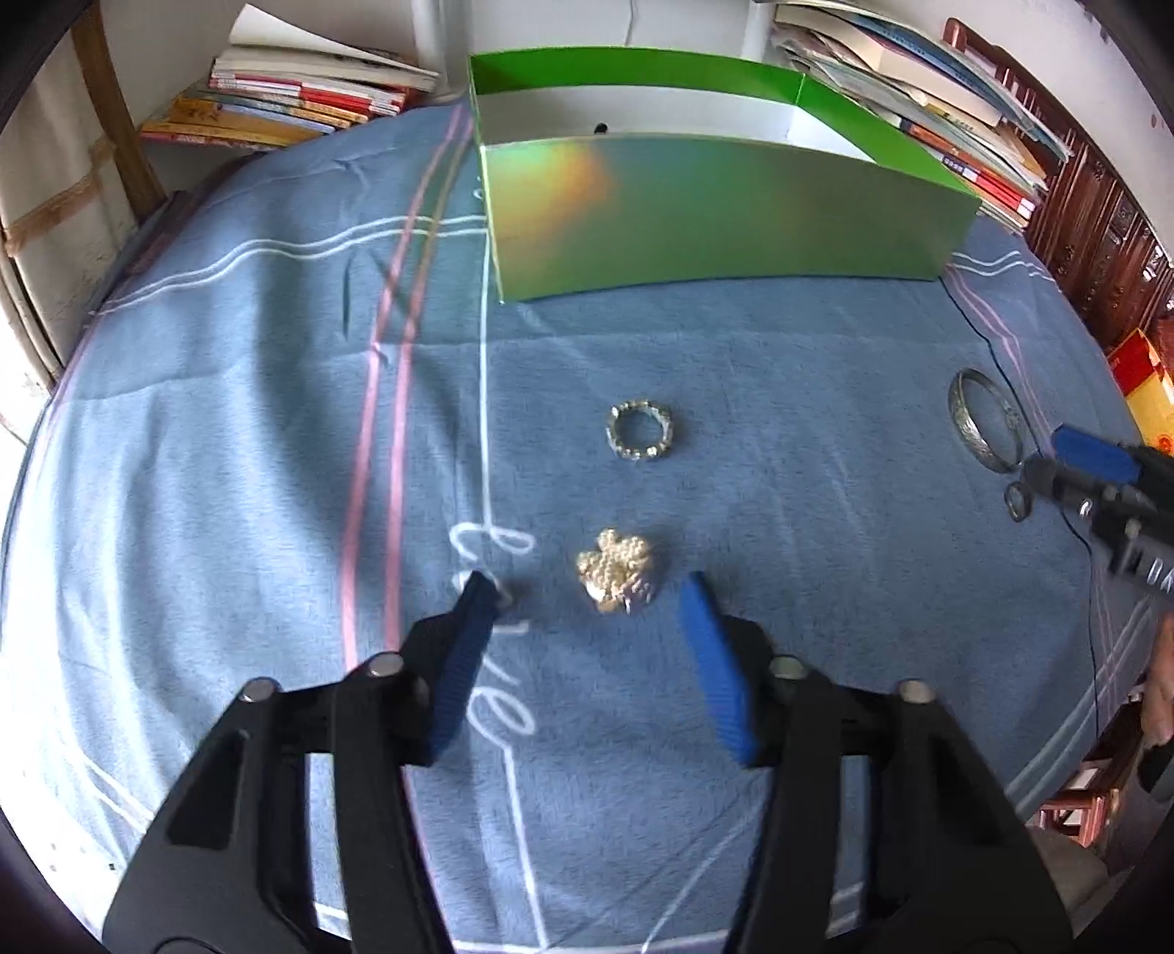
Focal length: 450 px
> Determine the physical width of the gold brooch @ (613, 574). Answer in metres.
It measures about 0.021 m.
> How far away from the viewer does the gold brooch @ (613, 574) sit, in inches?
That's 4.9 in.
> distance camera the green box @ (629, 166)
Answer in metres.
Close to 0.129 m.
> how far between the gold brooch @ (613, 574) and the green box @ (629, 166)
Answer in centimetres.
Estimated: 13.3 cm.
